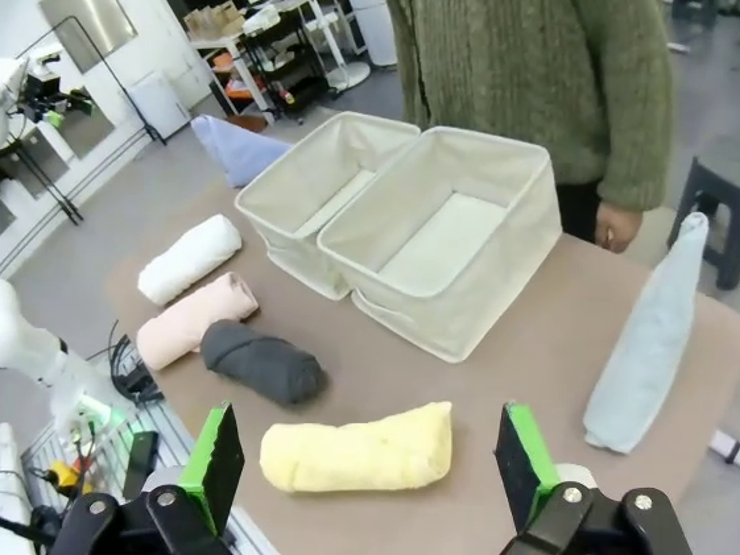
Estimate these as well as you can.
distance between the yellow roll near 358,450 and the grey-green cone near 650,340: 32.7 cm
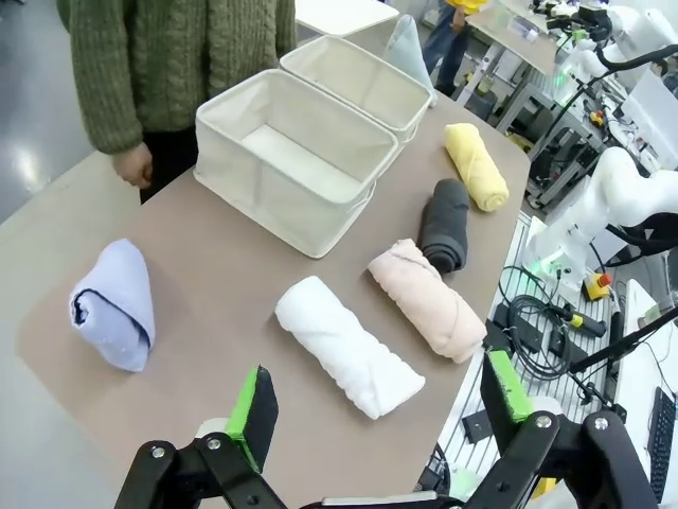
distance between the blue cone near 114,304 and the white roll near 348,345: 28.3 cm
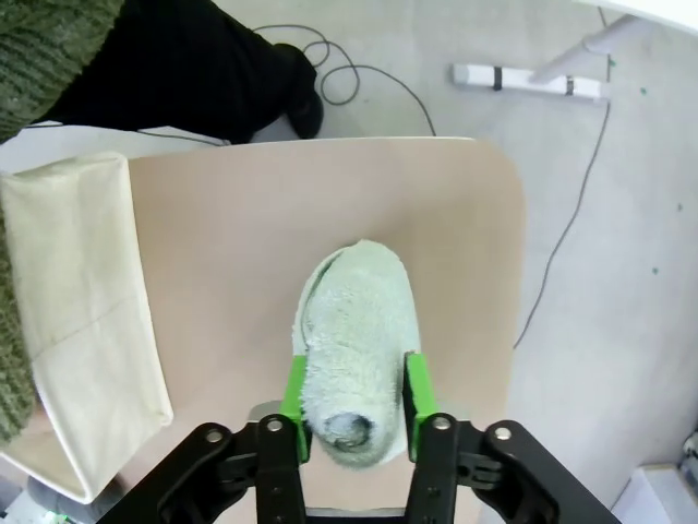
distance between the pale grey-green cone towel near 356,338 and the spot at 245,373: 23.8 cm
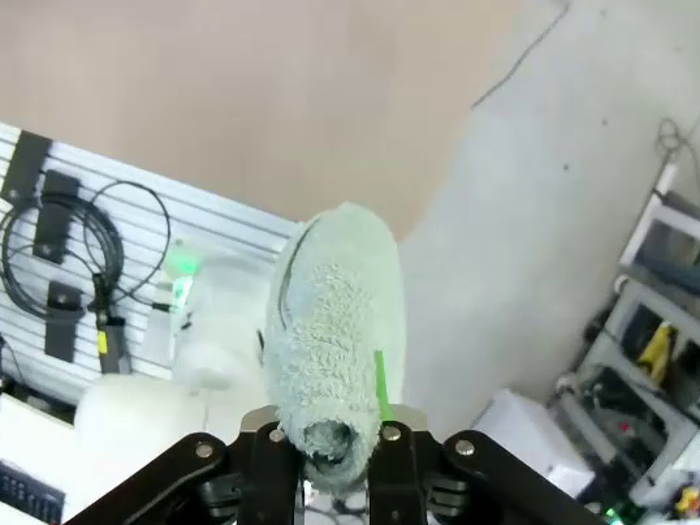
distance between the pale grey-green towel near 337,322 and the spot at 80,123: 51.5 cm
